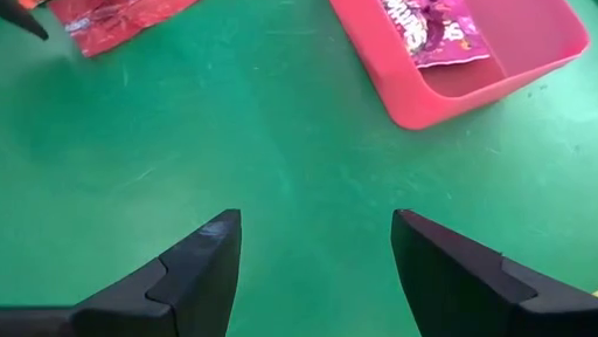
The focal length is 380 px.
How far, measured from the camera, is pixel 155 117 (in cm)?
26.6

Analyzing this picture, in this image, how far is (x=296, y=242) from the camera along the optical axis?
252 millimetres

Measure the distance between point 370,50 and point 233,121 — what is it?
111 millimetres

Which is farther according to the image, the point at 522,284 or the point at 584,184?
the point at 584,184

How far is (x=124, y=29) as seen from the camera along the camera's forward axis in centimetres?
28.1

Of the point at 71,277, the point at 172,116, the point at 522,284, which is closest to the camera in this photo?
the point at 522,284

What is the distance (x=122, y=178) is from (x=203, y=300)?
207 millimetres

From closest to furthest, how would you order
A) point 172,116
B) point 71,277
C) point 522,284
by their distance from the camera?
1. point 522,284
2. point 71,277
3. point 172,116

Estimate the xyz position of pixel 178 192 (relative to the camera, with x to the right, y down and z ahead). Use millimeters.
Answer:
(-81, 16, 252)

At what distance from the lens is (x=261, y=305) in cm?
23.8

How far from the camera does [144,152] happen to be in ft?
0.844

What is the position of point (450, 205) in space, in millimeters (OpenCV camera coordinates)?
(108, 26, 273)

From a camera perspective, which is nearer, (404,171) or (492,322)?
(492,322)

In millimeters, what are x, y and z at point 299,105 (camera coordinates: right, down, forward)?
(0, -46, 282)

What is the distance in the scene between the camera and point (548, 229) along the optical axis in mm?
276

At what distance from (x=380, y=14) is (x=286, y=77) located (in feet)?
0.272

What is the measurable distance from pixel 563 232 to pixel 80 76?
1.205ft

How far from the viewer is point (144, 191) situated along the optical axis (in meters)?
0.250

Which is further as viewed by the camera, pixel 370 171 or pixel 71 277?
pixel 370 171

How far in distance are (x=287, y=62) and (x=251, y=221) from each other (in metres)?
0.125

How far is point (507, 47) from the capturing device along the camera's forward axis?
29.6 centimetres

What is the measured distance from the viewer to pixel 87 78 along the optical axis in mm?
268

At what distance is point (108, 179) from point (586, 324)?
0.259 metres
